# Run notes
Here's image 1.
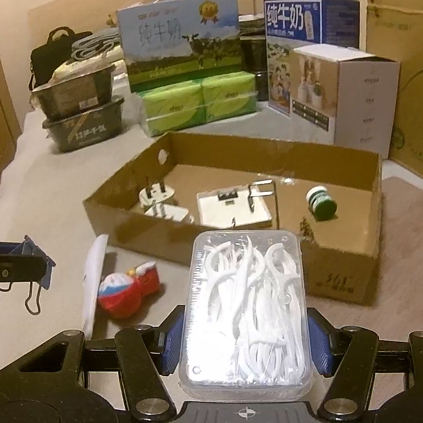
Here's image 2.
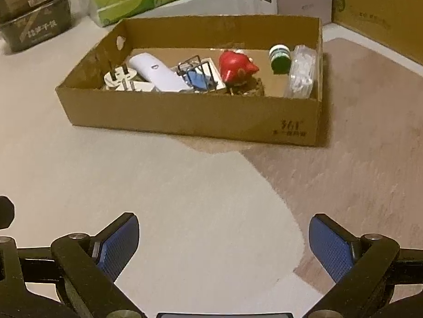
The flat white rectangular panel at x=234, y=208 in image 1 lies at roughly 426 millimeters from the camera.
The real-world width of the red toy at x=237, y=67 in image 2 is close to 45 millimeters.
